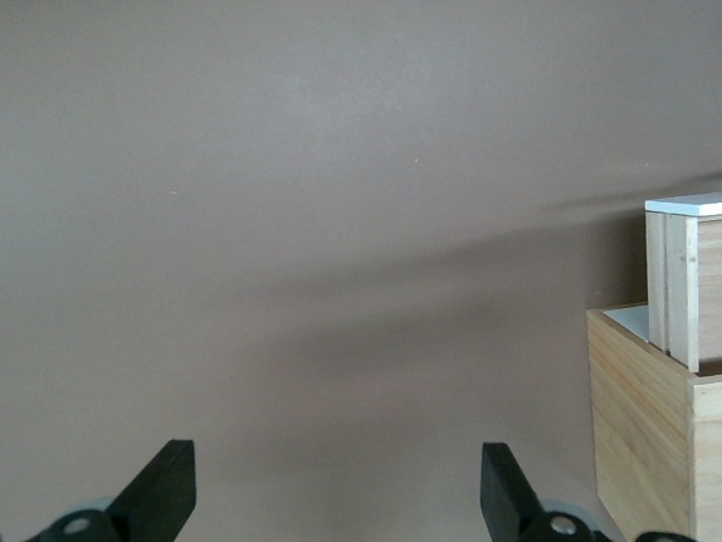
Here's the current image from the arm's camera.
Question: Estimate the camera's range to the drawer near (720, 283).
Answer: 412 mm

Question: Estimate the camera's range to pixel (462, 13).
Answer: 513 mm

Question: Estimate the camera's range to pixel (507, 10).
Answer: 511 mm

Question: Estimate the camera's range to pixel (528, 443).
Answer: 621 mm

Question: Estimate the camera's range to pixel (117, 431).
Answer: 620 mm

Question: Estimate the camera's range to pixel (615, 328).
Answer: 525 mm

